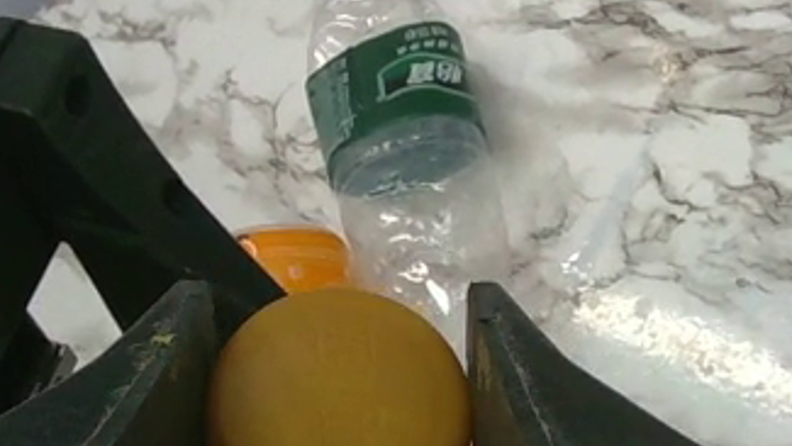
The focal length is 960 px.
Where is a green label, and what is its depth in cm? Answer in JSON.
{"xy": [400, 76], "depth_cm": 41.5}
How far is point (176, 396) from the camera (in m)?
0.12
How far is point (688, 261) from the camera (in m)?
0.36
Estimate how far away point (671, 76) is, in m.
0.40
